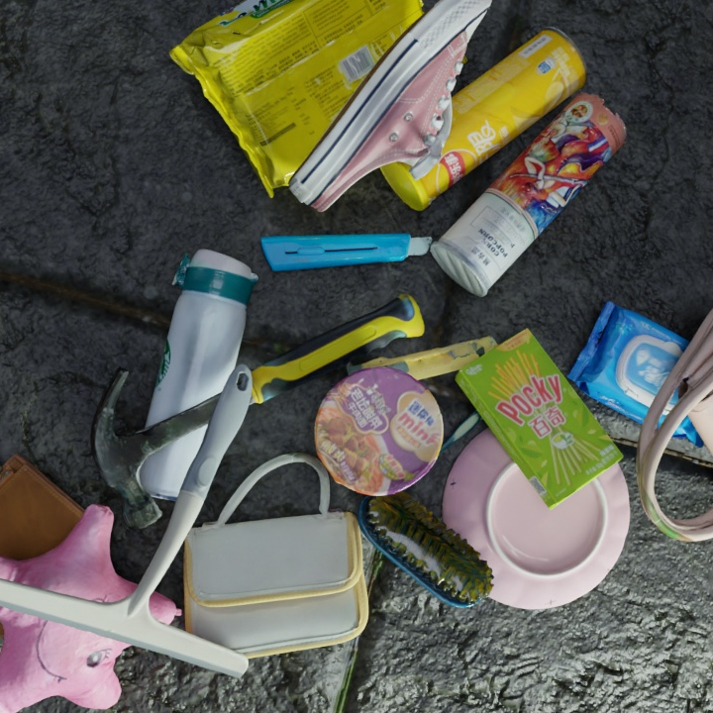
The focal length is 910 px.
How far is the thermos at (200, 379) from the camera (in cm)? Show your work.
Opposite edges: (221, 253), (160, 499)
Physical size across the line of sight ≈ 23.0 cm
Size in pixels = √((221 - 160)² + (499 - 253)²) = 253 px
Depth = focal length · physical size / size in pixels = 910 · 23.0 / 253 = 82.7 cm
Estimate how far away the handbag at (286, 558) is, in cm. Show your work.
Opposite edges: (277, 456), (277, 654)
Physical size across the line of sight ≈ 18.2 cm
Size in pixels = 654 - 456 = 198 px
Depth = focal length · physical size / size in pixels = 910 · 18.2 / 198 = 83.6 cm
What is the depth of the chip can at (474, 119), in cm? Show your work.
Opposite edges: (392, 188), (576, 46)
Physical size across the line of sight ≈ 22.5 cm
Size in pixels = √((576 - 392)² + (188 - 46)²) = 232 px
Depth = focal length · physical size / size in pixels = 910 · 22.5 / 232 = 88.3 cm
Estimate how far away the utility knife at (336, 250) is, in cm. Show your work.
Opposite edges: (263, 253), (429, 250)
Physical size across the line of sight ≈ 16.0 cm
Size in pixels = √((429 - 263)² + (253 - 250)²) = 166 px
Depth = focal length · physical size / size in pixels = 910 · 16.0 / 166 = 87.7 cm
